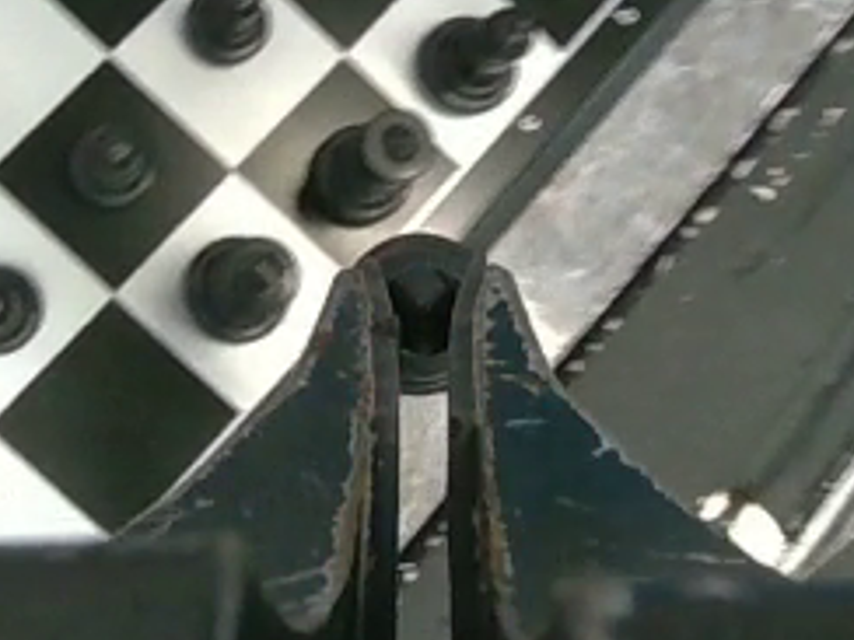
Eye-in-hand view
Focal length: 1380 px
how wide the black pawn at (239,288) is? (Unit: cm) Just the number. 1.9
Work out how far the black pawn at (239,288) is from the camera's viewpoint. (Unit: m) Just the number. 0.244
